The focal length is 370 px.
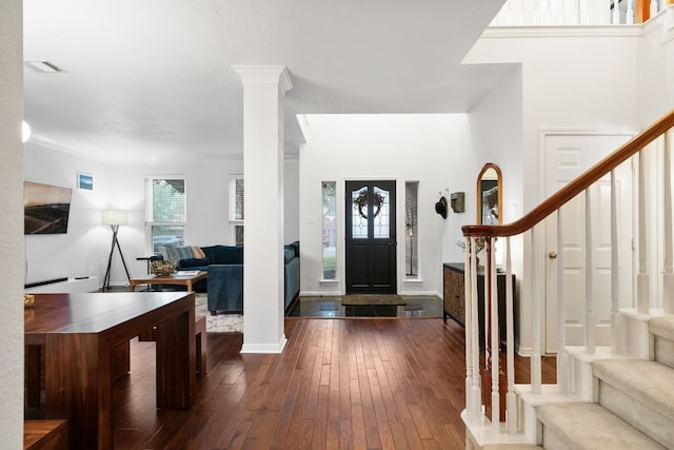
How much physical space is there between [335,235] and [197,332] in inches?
153

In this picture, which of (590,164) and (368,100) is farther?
(368,100)

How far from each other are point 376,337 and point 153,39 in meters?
3.38

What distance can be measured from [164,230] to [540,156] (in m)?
7.09

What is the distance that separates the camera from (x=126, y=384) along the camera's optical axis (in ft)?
9.22

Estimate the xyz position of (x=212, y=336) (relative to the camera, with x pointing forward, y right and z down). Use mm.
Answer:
(4051, -1350, 1207)

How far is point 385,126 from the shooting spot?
6477 mm

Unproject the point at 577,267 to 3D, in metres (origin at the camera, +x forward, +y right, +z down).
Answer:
(3.30, 2.12, 0.37)

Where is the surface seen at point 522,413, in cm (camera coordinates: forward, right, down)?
(177, 88, 89)

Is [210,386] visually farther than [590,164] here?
No

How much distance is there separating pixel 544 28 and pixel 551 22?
0.17 meters

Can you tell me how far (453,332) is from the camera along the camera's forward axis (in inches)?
164

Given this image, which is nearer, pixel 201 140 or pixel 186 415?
pixel 186 415

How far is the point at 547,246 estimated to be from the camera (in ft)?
10.7

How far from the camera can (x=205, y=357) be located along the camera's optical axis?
309 cm

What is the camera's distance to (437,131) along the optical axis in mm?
6375

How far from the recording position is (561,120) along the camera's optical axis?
10.9 feet

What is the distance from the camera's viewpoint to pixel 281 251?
3.64 meters

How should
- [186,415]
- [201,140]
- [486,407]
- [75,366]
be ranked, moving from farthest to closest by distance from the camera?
[201,140] > [186,415] > [486,407] > [75,366]

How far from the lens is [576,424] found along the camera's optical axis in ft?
4.93

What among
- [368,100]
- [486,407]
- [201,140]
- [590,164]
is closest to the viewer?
[486,407]

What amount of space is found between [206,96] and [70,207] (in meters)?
4.13

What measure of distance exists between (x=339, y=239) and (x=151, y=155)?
4235mm
